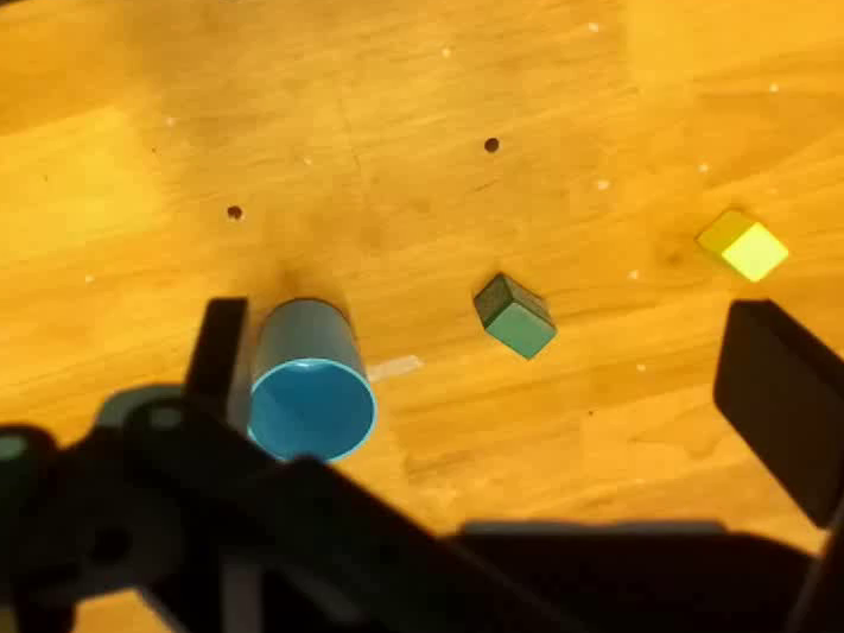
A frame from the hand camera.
Query: If you cut out the dark green cube at (516, 317) and the yellow block at (742, 244) and pasted them in a row keeping their left-to-right order, which would be leftmost, the dark green cube at (516, 317) or the yellow block at (742, 244)?
[A] the yellow block
[B] the dark green cube
Result: [B]
Query: Relative to the yellow block at (742, 244), is the camera's pointing error a rightward one?
[A] no
[B] yes
Result: [A]
Query: Reading this photo left to right like a line of text, which comes first, the dark green cube at (516, 317) or the blue cup?
[A] the dark green cube
[B] the blue cup
Result: [B]
